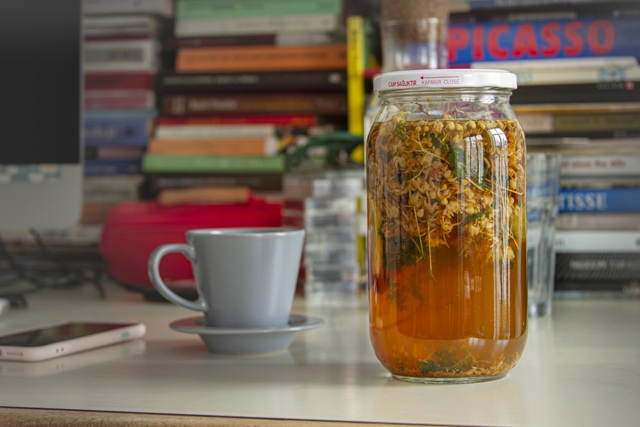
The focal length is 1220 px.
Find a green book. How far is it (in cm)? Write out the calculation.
Location: (212, 163)
Opposite edges: (142, 163), (285, 164)
Size in pixels = √((285 - 142)² + (164 - 163)²) = 143 px
Real size ≈ 15.1 cm
Distance from the camera = focal length × real size / size in pixels = 1220 × 15.1 / 143 = 128.8 cm
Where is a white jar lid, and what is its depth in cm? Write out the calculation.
Location: (445, 79)
Opposite edges: (373, 80), (516, 77)
Size in pixels = √((516 - 373)² + (80 - 77)²) = 143 px
Real size ≈ 8.4 cm
Distance from the camera = focal length × real size / size in pixels = 1220 × 8.4 / 143 = 71.7 cm
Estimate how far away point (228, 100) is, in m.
1.296
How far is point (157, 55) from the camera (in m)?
1.340
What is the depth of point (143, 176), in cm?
135.0
